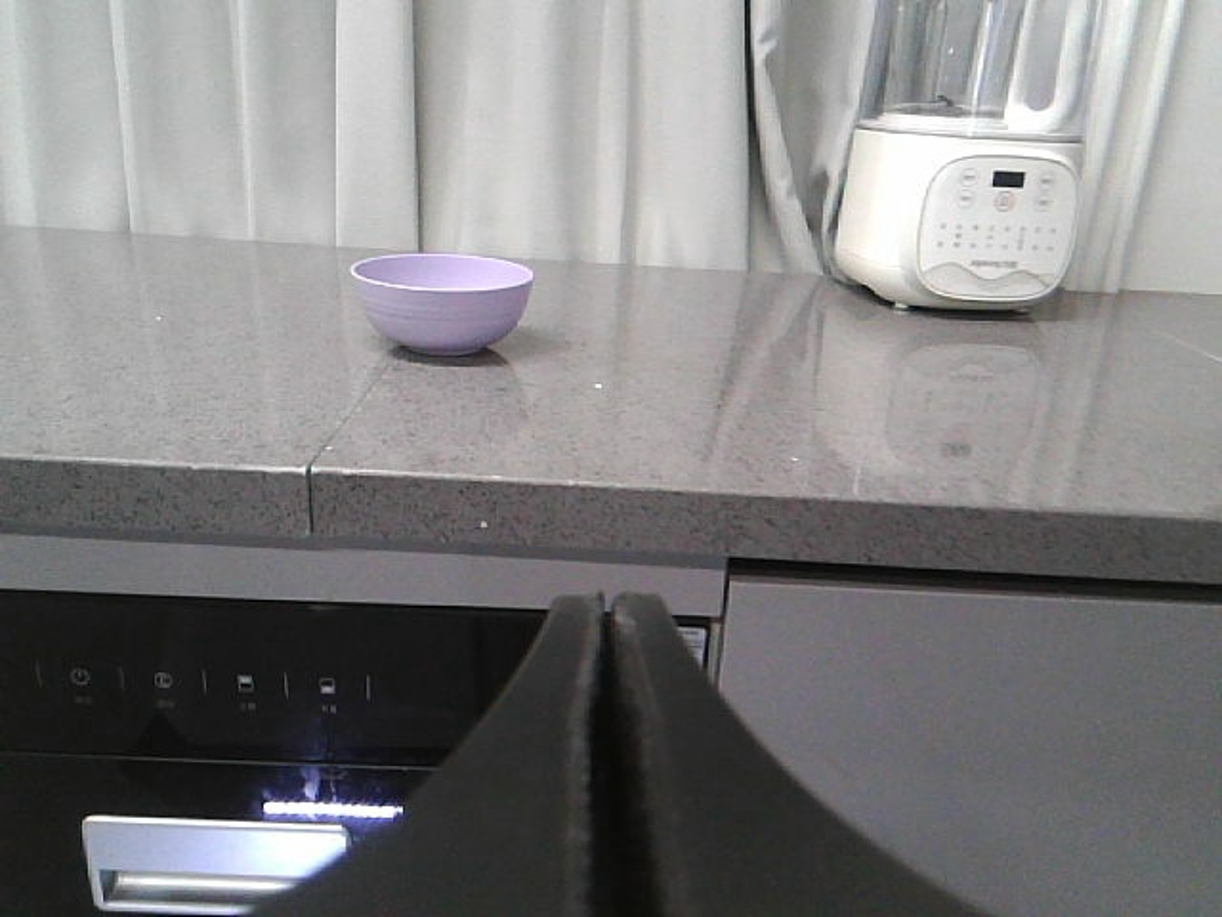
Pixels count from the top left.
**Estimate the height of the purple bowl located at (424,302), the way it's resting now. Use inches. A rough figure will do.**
~2 inches.

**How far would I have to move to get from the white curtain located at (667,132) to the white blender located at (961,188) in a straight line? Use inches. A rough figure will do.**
~14 inches.

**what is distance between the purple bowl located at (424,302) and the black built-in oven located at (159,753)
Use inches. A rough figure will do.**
~13 inches.

